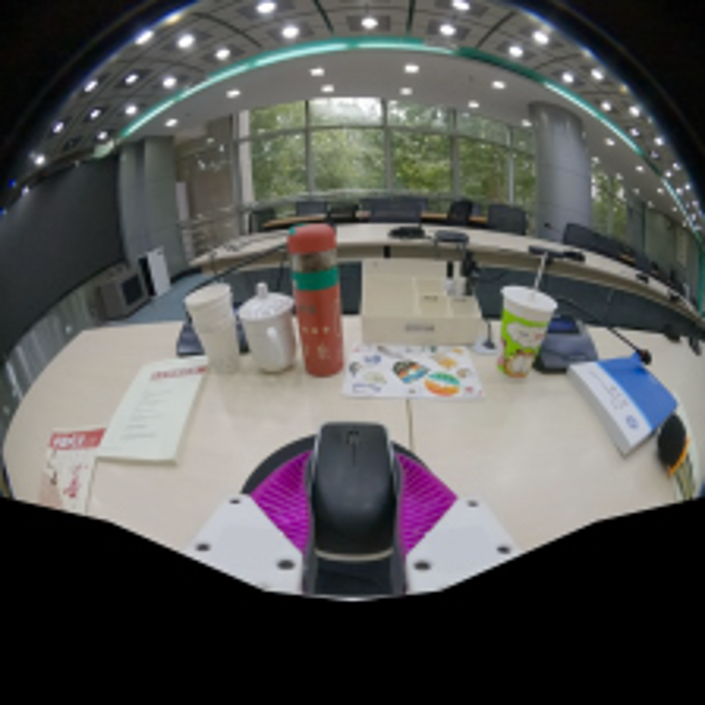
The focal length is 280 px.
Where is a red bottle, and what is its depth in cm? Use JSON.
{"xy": [313, 247], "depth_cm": 32.9}
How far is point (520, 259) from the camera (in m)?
1.355
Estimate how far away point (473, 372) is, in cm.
41.5
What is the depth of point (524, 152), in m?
3.470
